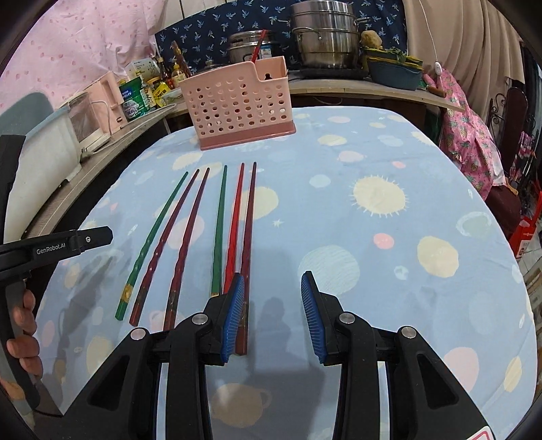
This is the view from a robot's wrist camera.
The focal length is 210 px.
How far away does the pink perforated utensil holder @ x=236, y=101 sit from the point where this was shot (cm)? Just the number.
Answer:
30.4
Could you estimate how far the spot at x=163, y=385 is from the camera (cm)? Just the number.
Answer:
10.6
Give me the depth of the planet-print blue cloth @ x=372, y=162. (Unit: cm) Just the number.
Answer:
25.0
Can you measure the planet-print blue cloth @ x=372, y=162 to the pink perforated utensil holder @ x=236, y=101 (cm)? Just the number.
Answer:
23.7
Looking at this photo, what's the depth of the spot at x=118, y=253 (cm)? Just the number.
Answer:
21.5
